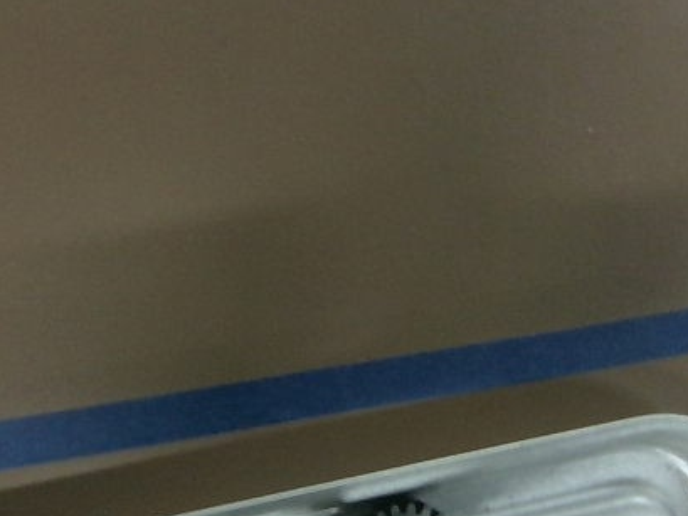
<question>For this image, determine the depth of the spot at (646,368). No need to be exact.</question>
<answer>I'd estimate 17 centimetres.</answer>
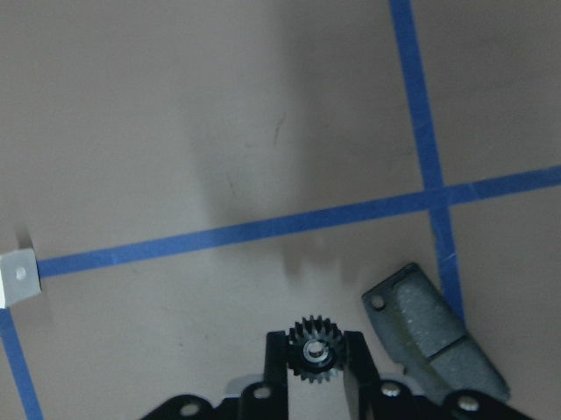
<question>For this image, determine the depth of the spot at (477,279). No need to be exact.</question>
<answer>I'd estimate 21 centimetres.</answer>
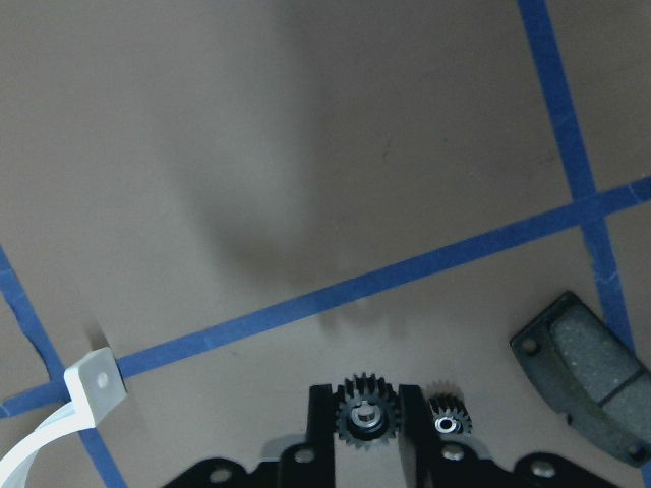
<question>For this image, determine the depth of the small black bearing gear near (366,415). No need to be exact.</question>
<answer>I'd estimate 15 centimetres.</answer>
